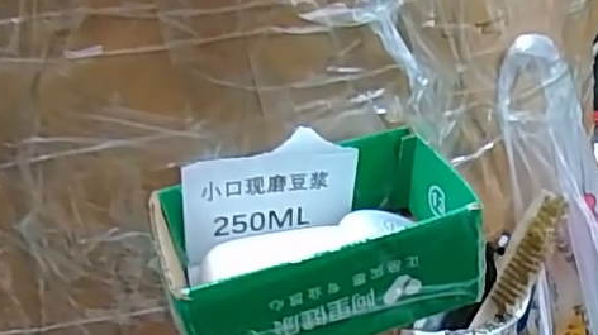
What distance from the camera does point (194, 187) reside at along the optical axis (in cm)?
38.1

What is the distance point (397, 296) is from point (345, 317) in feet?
0.09

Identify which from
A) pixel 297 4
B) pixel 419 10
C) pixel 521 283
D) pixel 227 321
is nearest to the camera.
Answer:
pixel 227 321

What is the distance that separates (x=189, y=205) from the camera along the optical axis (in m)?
0.39

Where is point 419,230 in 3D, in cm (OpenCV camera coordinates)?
(5.7, 3.0, 34.1)

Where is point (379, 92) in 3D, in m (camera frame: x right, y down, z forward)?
(0.046, -0.043, 0.423)

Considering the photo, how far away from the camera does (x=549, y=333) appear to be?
501mm

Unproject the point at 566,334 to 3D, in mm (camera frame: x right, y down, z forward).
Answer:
(245, 153, 649)

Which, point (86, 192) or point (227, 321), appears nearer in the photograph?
point (227, 321)

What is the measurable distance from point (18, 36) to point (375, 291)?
216mm

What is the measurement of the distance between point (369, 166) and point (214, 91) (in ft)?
0.31

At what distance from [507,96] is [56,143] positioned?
283mm

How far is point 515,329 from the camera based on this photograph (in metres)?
0.54

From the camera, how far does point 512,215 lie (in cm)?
51.8

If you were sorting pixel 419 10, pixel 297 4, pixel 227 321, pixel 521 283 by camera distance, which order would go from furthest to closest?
pixel 521 283
pixel 419 10
pixel 297 4
pixel 227 321

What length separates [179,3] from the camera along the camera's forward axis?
1.229ft

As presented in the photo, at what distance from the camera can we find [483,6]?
1.511 feet

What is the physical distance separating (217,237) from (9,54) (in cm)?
13.7

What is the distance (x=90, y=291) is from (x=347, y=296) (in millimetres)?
171

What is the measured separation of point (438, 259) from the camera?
0.35 metres

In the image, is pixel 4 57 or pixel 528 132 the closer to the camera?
pixel 4 57

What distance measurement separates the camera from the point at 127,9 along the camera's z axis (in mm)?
376

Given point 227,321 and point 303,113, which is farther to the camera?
point 303,113
